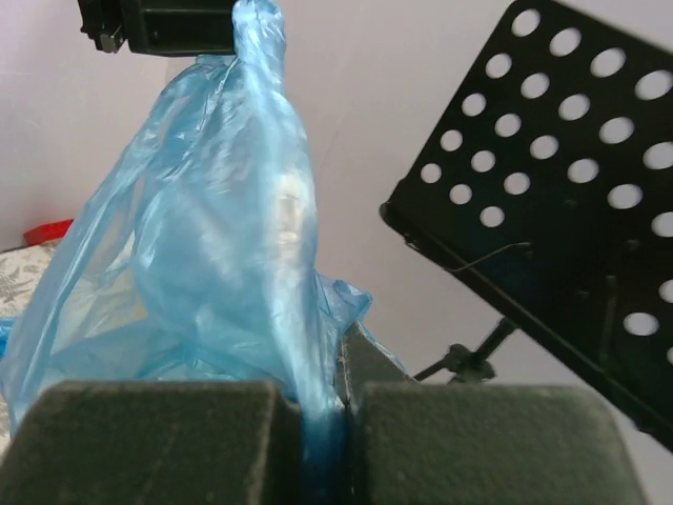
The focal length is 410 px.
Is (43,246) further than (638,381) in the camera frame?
Yes

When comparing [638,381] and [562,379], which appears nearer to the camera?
[638,381]

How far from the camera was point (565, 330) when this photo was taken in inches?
16.47

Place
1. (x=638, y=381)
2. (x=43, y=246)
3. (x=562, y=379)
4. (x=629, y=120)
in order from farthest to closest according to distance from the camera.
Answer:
1. (x=43, y=246)
2. (x=562, y=379)
3. (x=638, y=381)
4. (x=629, y=120)

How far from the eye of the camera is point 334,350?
98mm

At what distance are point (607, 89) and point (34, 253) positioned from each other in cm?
95.3

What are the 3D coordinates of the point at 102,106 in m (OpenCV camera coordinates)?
(-0.469, -0.301, 0.818)

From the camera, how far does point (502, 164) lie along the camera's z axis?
1.419ft

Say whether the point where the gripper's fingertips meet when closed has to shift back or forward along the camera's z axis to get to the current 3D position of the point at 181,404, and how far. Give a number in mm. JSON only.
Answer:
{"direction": "back", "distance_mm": 116}

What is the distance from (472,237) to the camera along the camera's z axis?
46.2 cm

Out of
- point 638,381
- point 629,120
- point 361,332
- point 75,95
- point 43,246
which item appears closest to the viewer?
point 361,332

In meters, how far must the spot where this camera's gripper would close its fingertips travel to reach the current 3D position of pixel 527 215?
0.347

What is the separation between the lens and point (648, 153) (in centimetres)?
36.0

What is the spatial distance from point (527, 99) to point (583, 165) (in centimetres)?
8.5

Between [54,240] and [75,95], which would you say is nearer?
[75,95]

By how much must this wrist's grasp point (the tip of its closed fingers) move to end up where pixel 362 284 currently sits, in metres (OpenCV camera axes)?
(0.051, 0.034, 0.653)

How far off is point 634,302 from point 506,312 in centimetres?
11.4

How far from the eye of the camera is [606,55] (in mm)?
366

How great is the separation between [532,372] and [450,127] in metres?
0.459

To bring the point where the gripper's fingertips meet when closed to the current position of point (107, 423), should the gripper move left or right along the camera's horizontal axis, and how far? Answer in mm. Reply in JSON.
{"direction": "left", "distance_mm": 17}

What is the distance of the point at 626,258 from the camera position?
38.2cm

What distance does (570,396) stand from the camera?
34 millimetres

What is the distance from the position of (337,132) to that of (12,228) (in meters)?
0.673

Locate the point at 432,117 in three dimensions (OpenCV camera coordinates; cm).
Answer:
(15.1, -22.0, 65.0)

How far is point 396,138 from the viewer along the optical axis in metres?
0.689

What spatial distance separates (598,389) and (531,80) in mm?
309

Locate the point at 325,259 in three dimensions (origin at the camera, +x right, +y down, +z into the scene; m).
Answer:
(-0.023, 0.004, 0.828)
